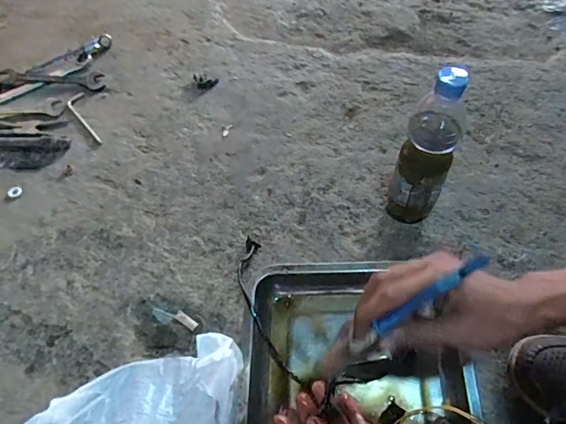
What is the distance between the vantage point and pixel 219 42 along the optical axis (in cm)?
84.1

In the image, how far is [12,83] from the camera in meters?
0.772

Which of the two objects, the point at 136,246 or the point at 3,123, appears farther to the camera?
the point at 3,123

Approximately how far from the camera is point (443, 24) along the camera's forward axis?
85.1 cm

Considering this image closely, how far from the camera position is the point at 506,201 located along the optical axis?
0.627 m

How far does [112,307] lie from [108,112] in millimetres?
346

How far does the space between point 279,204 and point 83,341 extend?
0.311 metres

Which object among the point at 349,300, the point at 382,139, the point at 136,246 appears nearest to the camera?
the point at 349,300

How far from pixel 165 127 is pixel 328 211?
31.1cm

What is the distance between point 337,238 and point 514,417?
0.307m

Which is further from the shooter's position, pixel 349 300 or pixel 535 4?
pixel 535 4

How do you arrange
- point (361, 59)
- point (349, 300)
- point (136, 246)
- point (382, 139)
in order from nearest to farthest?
point (349, 300) → point (136, 246) → point (382, 139) → point (361, 59)

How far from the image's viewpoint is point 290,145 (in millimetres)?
712

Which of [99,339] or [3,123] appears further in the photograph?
[3,123]

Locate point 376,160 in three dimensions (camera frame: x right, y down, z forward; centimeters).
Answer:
(15.1, -8.3, 68.7)

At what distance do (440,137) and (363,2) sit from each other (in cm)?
56.2

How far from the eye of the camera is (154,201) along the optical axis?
665 millimetres

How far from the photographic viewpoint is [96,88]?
0.788 meters

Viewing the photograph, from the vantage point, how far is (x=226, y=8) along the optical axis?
902mm

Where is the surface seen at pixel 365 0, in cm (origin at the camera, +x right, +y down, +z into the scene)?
(17.5, -44.8, 90.9)

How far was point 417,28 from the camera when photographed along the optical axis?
844mm

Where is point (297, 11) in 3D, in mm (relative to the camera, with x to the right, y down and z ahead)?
(32, -415, 898)

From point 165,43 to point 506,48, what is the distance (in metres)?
0.661
